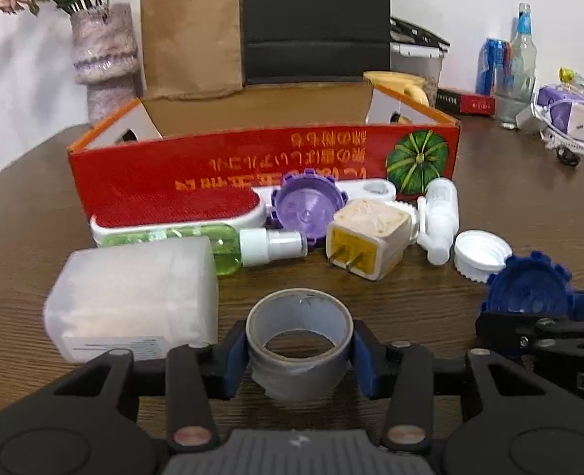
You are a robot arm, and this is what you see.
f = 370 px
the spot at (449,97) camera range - 64.9 centimetres
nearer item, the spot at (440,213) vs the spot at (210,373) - the spot at (210,373)
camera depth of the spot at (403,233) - 22.3 centimetres
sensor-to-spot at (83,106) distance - 70.8 centimetres
